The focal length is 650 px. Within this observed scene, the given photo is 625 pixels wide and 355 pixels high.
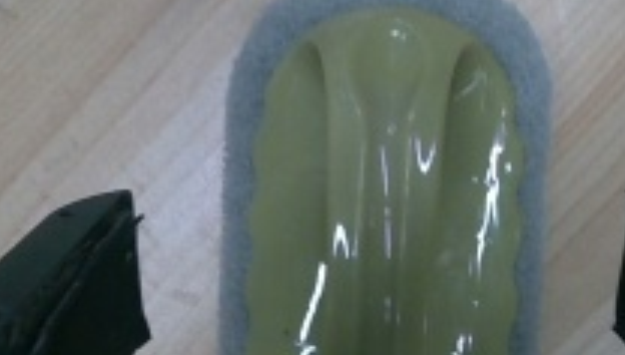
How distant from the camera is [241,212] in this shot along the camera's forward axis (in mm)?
183

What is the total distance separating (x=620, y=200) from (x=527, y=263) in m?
0.029

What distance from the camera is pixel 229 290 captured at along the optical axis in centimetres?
18.2

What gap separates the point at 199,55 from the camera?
0.606 feet

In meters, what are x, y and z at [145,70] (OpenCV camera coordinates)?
(-0.047, -0.030, 0.186)

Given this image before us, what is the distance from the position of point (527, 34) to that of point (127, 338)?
0.436 ft

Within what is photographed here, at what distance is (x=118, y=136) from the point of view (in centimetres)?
18.6

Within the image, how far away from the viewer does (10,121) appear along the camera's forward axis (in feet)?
0.623

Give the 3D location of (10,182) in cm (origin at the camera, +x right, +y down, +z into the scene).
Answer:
(-8.8, 0.1, 18.9)

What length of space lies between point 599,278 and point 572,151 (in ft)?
0.112

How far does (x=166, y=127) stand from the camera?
0.608ft

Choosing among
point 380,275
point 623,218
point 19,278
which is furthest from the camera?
point 623,218

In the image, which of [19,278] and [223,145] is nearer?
[19,278]

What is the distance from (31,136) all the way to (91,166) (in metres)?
0.020

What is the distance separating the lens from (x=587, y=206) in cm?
17.2

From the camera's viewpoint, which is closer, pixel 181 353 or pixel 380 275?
pixel 380 275

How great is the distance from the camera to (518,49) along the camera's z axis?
175 millimetres
